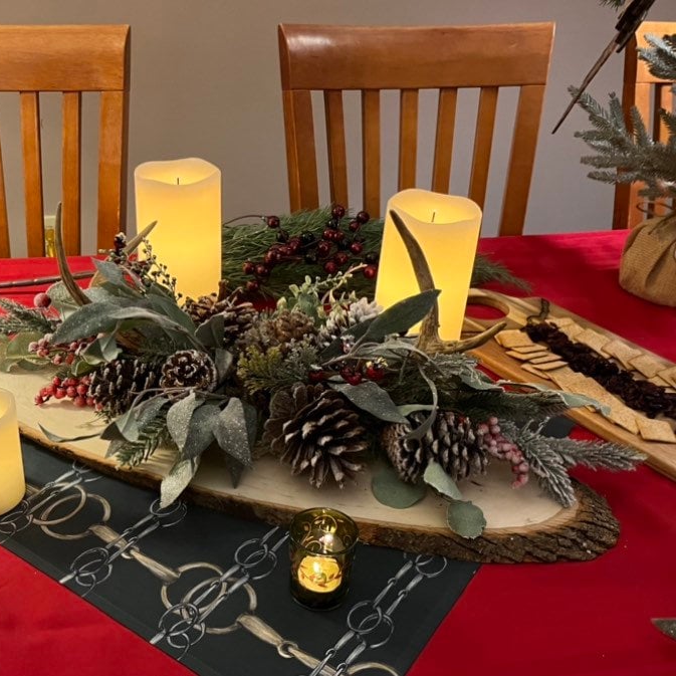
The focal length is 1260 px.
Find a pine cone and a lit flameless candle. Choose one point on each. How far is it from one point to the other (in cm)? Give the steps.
Pine cone: at (435, 447), depth ≈ 109.9 cm
Lit flameless candle: at (439, 249), depth ≈ 122.3 cm
Offset in the image plane ≈ 18.2 cm
Depth offset = 122.3 - 109.9 = 12.4 cm
Straight-line distance = √(offset in the image plane² + depth offset²) = √(18.2² + 12.4²) = 22.0 cm
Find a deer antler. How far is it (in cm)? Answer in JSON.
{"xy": [431, 318], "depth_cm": 113.3}
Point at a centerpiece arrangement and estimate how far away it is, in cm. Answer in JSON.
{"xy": [287, 382], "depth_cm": 113.9}
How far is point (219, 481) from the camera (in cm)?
113.0
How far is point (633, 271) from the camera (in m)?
1.506
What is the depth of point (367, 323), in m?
1.170
